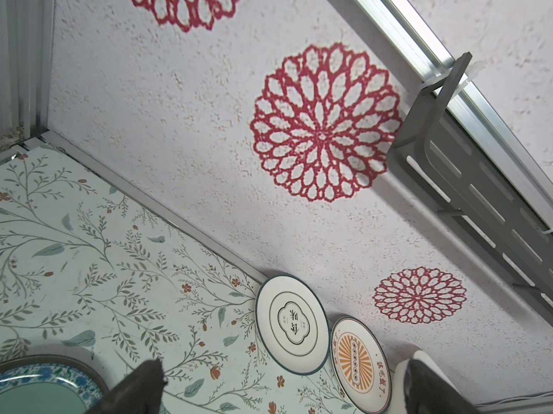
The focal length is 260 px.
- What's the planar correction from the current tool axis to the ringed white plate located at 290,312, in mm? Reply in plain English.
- To center the ringed white plate located at 290,312 on the tool axis, the gripper moves 20 millimeters to the right and 285 millimeters down.
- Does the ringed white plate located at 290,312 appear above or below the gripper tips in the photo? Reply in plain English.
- In the photo, the ringed white plate located at 290,312 is above the gripper tips.
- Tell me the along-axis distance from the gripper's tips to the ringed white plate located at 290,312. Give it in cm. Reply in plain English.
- The approach depth from the fingertips to the ringed white plate located at 290,312 is about 32.5 centimeters.
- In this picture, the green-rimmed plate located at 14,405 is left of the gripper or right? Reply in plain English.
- To bring the tool in line with the green-rimmed plate located at 14,405, nudge it left.
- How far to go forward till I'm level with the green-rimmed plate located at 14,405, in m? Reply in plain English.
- The forward distance from the fingertips along the gripper's pointing direction to the green-rimmed plate located at 14,405 is 0.090 meters.
